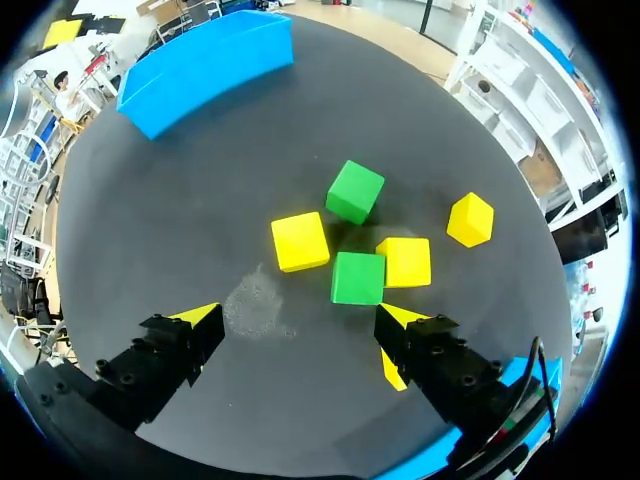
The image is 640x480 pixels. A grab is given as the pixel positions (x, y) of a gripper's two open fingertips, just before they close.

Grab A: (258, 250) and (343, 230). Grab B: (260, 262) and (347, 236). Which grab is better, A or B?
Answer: A

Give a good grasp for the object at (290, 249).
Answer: [[249, 254], [355, 233]]

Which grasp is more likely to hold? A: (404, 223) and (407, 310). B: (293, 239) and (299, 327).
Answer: A

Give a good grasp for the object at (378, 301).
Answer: [[363, 233], [387, 314]]

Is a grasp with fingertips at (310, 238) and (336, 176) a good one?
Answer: No

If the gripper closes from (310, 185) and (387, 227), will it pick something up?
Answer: Yes

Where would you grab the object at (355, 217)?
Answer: [[322, 182], [384, 214]]

